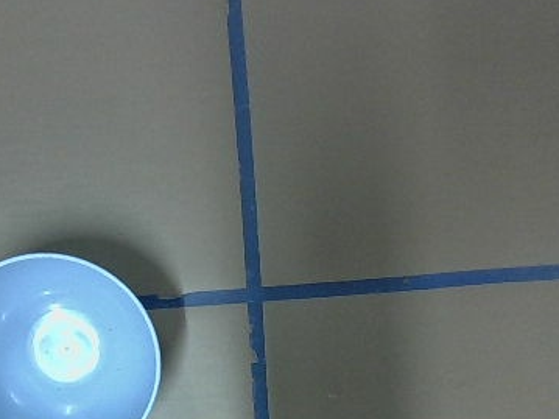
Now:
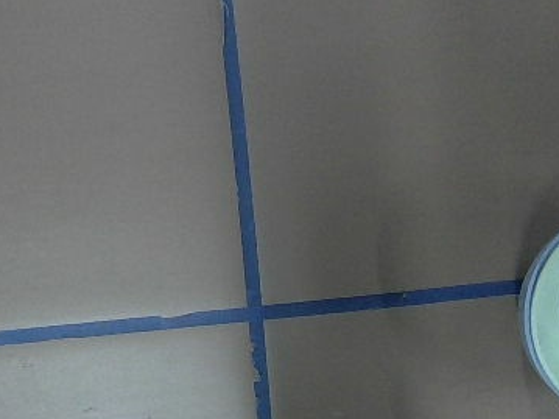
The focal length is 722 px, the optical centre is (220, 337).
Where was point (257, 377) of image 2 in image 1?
[255, 359]
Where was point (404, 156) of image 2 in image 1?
[410, 137]
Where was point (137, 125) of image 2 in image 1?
[137, 97]
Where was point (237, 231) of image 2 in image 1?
[237, 210]
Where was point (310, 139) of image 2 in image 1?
[315, 116]
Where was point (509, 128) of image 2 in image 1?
[520, 111]
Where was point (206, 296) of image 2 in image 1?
[204, 276]
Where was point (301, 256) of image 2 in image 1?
[301, 237]
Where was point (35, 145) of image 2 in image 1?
[30, 115]
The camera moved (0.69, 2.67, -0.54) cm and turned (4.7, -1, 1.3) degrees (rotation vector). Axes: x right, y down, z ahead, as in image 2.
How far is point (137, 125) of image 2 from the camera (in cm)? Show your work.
Same point in image 1: (137, 97)
Lens distortion: small
Corrected for the turn = (137, 97) rotated by (-4.7, 1, -1.3) degrees = (147, 163)
Parallax in y = 163 - 125 = 38 px
Pixels from centre = 163 - 337 = -174 px
Depth = (focal length * move down - pixels from centre * move ahead) / parallax = (722 * 2.67 - (-174) * (-0.54)) / 38 = (1927.74 - 93.96) / 38 = 1833.78 / 38 = 48.3 cm
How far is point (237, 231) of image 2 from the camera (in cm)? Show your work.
Same point in image 1: (237, 210)
Lens distortion: small
Corrected for the turn = (237, 210) rotated by (-4.7, 1, -1.3) degrees = (247, 270)
Parallax in y = 270 - 231 = 39 px
Pixels from centre = 270 - 337 = -67 px
Depth = (focal length * move down - pixels from centre * move ahead) / parallax = (722 * 2.67 - (-67) * (-0.54)) / 39 = (1927.74 - 36.18) / 39 = 1891.56 / 39 = 48.5 cm
